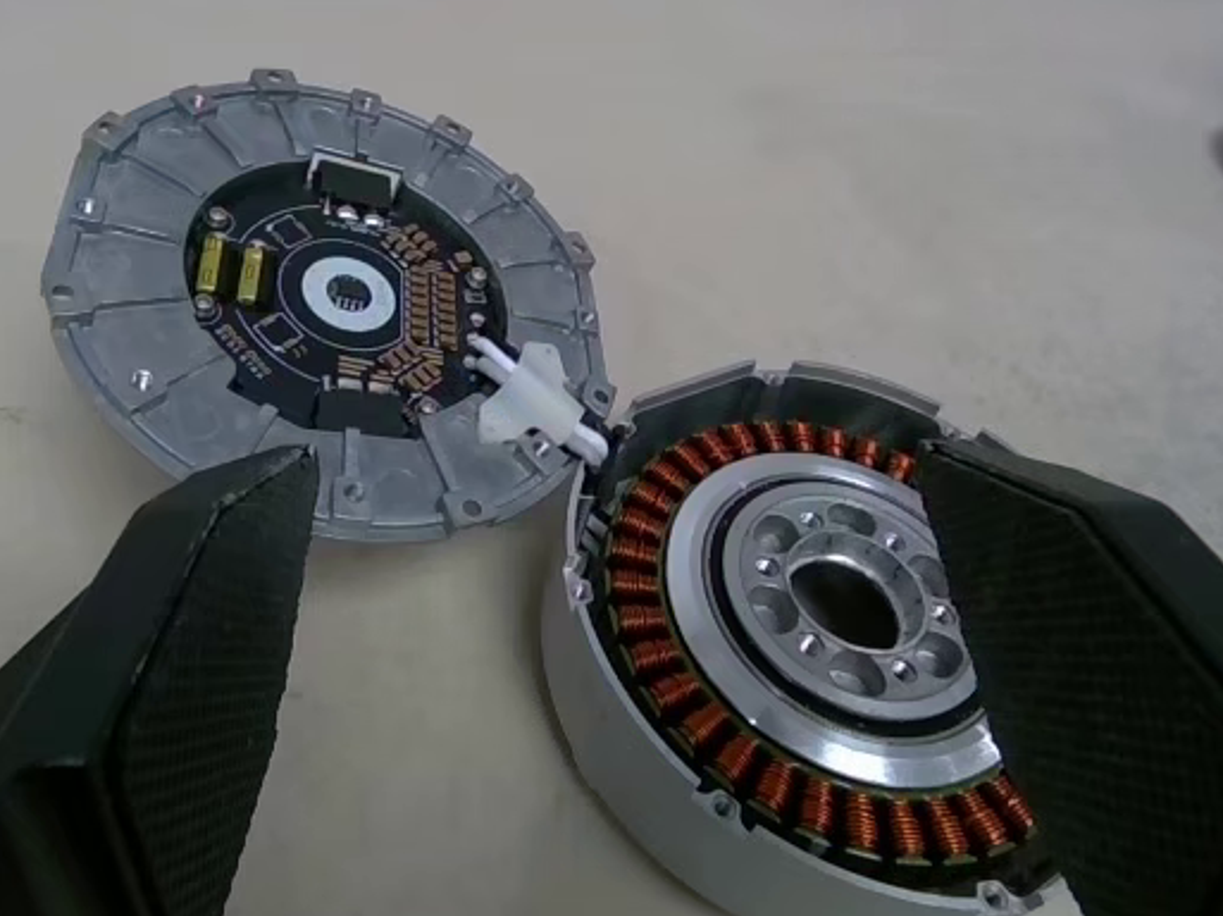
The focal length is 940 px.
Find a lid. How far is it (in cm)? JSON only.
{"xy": [292, 265], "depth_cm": 14.0}
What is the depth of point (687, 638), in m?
0.13
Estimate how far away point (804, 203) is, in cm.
23.6
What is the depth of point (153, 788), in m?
0.06
